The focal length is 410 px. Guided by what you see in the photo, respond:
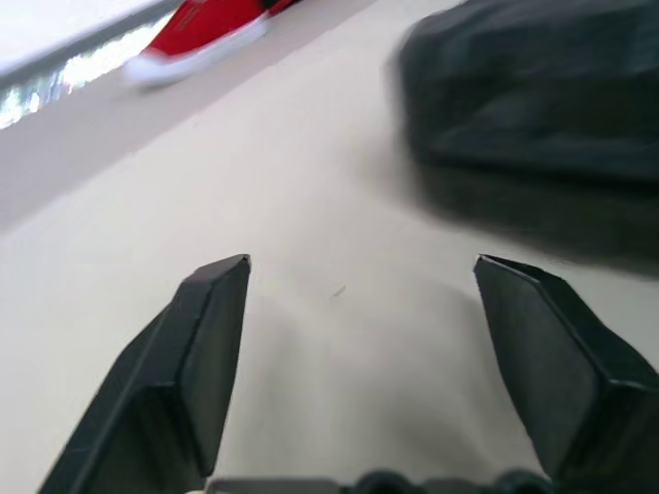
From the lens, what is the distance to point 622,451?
0.202ft

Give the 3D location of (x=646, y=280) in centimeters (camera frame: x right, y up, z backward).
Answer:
(8.6, -0.9, -10.8)

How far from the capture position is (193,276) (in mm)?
83

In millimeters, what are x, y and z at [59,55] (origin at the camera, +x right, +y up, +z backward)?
(-445, 320, -661)

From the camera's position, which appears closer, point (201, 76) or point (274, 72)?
point (274, 72)

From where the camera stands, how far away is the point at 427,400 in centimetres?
10.1

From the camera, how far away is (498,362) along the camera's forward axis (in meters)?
0.09

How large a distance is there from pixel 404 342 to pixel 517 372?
39mm

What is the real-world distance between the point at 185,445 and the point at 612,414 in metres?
0.07

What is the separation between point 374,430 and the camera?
0.10m

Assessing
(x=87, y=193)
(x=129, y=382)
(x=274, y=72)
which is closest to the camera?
(x=129, y=382)

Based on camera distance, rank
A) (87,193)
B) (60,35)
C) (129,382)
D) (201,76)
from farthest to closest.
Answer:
(60,35), (201,76), (87,193), (129,382)

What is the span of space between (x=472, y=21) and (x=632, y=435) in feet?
0.38

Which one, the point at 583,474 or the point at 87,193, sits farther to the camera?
the point at 87,193

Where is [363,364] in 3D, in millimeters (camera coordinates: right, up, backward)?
(10, -33, -114)

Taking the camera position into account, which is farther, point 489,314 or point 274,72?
point 274,72

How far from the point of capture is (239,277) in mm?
97

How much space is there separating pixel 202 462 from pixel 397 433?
1.97 inches

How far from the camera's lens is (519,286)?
0.270ft

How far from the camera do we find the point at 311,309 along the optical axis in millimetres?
131

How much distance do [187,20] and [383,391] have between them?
440 millimetres

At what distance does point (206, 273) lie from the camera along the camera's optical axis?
0.276 ft

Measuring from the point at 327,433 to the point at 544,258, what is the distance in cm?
8.2
